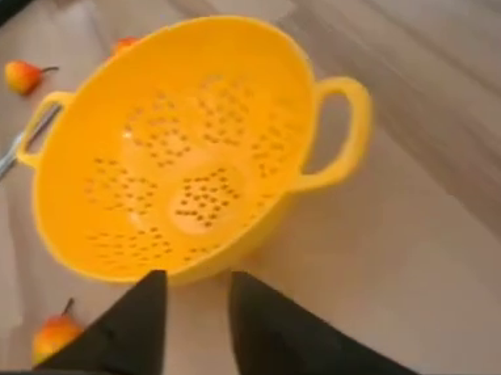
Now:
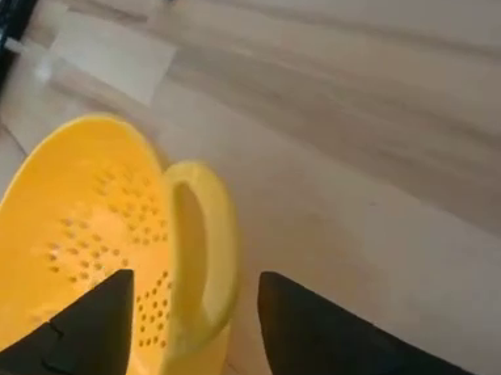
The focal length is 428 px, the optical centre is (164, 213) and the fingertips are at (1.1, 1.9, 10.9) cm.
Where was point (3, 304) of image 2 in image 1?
[81, 136]
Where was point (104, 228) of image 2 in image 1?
[186, 114]
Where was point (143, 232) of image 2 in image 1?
[217, 133]
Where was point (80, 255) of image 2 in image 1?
[153, 127]
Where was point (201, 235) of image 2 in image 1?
[336, 125]
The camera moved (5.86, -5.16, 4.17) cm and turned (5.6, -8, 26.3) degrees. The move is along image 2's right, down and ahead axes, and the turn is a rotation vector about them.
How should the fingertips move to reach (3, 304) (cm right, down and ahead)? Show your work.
Same point in image 1: (81, 136)
Lens distortion: small
Without the rotation = (81, 136) rotated by (-5.6, 8, -26.3) degrees = (125, 208)
Disparity in x = 125 - 3 = 122 px
Pixels from centre = 125 - 164 = -39 px
Depth = (focal length * move right - pixels from centre * move ahead) / disparity = (428 * 5.86 - (-39) * 4.17) / 122 = (2508.08 - (-162.63)) / 122 = 2670.71 / 122 = 21.9 cm
Right of the camera = (x - centre x) * depth / focal length = (3 - 164) * 21.9 / 428 = -8.2 cm
Down from the camera = (y - centre y) * depth / focal length = (304 - 213) * 21.9 / 428 = 4.7 cm
Offset = (right, down, depth) - fingertips = (-8.2, 4.7, 21.9) - (1.1, 1.9, 10.9) = (-9.3, 2.8, 11.0) cm
Would the fingertips close on that exact spot? no
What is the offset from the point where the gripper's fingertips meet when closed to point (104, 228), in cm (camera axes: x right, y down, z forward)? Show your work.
Same point in image 1: (186, 114)
Lens distortion: small
Without the rotation = (186, 114) rotated by (-5.6, 8, -26.3) degrees = (207, 142)
Disparity in x = 207 - 104 = 103 px
Pixels from centre = 207 - 164 = 43 px
Depth = (focal length * move right - pixels from centre * move ahead) / disparity = (428 * 5.86 - 43 * 4.17) / 103 = (2508.08 - 179.31) / 103 = 2328.77 / 103 = 22.6 cm
Right of the camera = (x - centre x) * depth / focal length = (104 - 164) * 22.6 / 428 = -3.2 cm
Down from the camera = (y - centre y) * depth / focal length = (228 - 213) * 22.6 / 428 = 0.8 cm
Offset = (right, down, depth) - fingertips = (-3.2, 0.8, 22.6) - (1.1, 1.9, 10.9) = (-4.3, -1.1, 11.7) cm
Would the fingertips close on that exact spot? no
